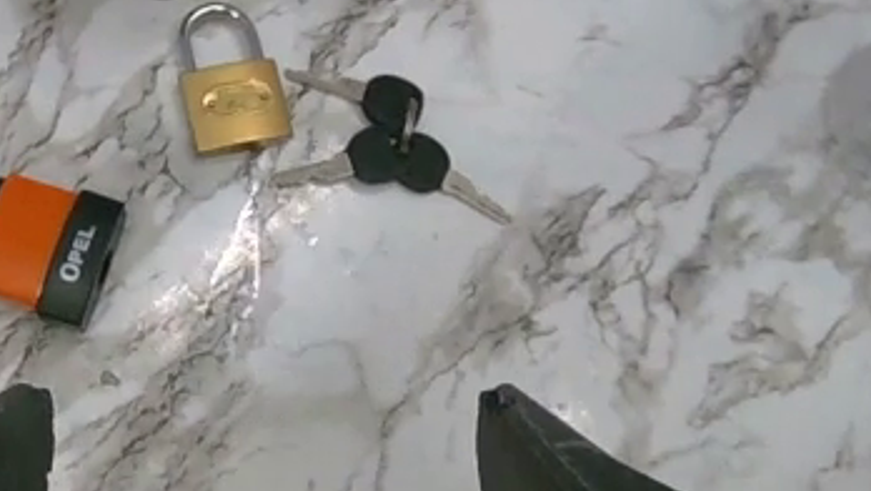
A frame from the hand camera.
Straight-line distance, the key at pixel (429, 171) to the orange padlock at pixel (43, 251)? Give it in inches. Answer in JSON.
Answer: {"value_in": 5.8}
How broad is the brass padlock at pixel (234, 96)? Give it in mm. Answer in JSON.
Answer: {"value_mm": 36}
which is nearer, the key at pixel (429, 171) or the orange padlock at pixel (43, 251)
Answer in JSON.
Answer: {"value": "orange padlock"}
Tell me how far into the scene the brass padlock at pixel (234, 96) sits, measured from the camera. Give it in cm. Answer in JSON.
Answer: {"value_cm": 36.0}
